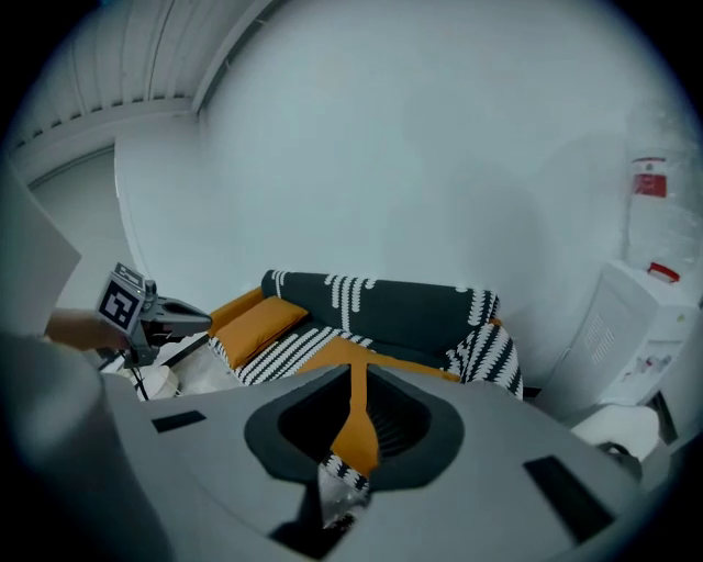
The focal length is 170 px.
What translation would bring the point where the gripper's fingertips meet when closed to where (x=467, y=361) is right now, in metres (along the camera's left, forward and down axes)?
(-0.374, 0.344, 0.208)

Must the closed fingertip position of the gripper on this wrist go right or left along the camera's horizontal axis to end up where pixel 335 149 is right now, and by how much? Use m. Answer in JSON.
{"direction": "left", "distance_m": 0.077}

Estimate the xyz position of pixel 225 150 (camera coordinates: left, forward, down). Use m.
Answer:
(1.174, 1.042, -1.193)

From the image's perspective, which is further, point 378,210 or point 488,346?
point 378,210

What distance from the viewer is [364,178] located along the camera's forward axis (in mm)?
604

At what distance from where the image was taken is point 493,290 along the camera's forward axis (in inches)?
19.85

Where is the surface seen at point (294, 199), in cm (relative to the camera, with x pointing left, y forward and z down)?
(33.6, 84.4, -46.4)

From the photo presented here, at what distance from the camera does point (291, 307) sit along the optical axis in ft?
3.248

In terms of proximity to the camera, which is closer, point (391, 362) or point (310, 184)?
point (391, 362)

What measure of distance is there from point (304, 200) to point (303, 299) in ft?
1.910

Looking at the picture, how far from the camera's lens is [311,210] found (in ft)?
2.671

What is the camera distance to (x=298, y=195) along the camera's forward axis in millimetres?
821

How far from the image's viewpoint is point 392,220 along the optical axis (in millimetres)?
620

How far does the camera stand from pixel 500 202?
391mm

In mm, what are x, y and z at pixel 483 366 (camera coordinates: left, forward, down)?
(-357, 363, 234)

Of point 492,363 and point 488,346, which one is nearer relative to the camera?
point 492,363

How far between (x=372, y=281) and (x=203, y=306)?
193.5cm

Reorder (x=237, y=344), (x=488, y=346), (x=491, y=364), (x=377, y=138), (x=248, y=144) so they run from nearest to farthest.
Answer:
1. (x=491, y=364)
2. (x=488, y=346)
3. (x=377, y=138)
4. (x=237, y=344)
5. (x=248, y=144)

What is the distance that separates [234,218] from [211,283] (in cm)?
79.0

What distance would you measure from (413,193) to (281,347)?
3.066 ft

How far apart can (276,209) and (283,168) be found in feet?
0.862

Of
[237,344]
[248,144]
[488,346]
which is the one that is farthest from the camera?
[248,144]

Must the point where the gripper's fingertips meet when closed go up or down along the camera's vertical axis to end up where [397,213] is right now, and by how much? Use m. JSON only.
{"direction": "up", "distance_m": 0.315}

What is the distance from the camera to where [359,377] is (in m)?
0.454

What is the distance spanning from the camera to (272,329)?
2.760 ft

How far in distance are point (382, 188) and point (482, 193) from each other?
0.353 m

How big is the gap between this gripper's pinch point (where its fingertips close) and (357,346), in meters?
0.537
